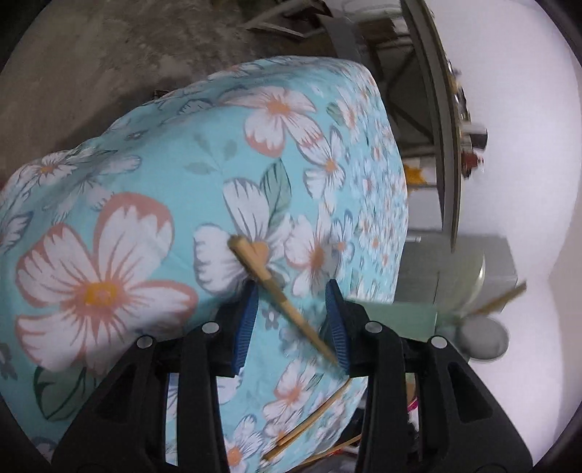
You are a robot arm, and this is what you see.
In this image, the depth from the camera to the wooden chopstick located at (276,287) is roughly 4.9 inches.
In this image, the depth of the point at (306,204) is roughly 5.8 inches.
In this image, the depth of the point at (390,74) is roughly 51.6 inches.
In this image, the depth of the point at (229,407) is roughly 3.7 inches.
